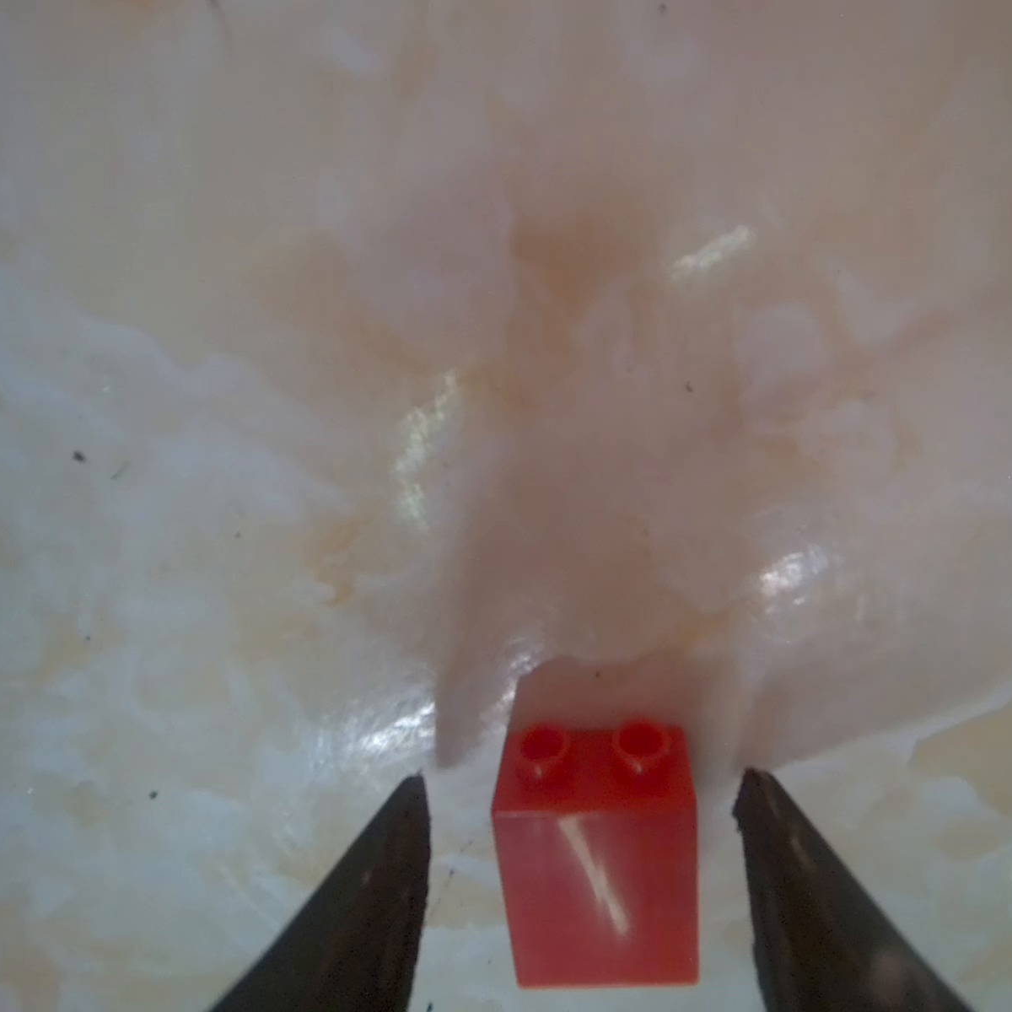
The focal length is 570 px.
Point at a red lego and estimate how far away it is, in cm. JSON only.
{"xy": [595, 792], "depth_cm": 8.9}
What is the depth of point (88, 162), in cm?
7.4
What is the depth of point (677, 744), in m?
0.096
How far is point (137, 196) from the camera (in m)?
0.075
